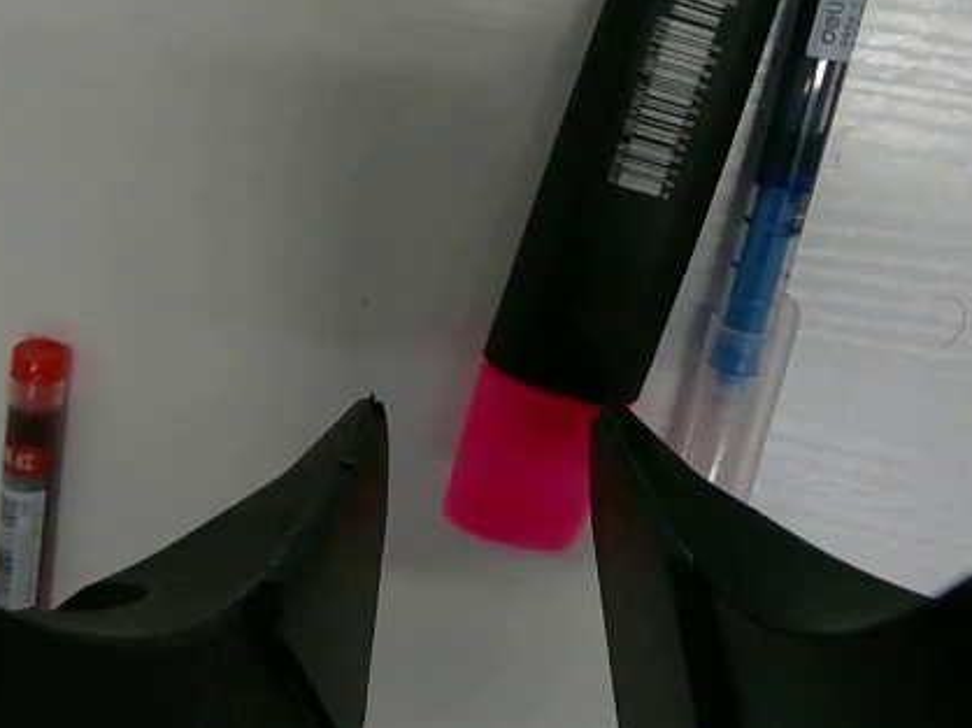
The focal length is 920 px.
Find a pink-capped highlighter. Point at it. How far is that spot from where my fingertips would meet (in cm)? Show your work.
Where the fingertips would meet: at (488, 419), depth ≈ 14.9 cm
Pink-capped highlighter: at (661, 89), depth ≈ 13.7 cm
Ahead = object depth - fingertip depth = 13.7 - 14.9 = -1.2 cm
Right of the fingertips ≈ 2.6 cm
Down from the fingertips ≈ -5.1 cm
Distance = √(ahead² + right² + down²) = √((-1.2)² + 2.6² + (-5.1)²) = 5.8 cm
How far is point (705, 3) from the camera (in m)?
0.134
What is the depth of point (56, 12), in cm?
15.2
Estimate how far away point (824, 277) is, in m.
0.156
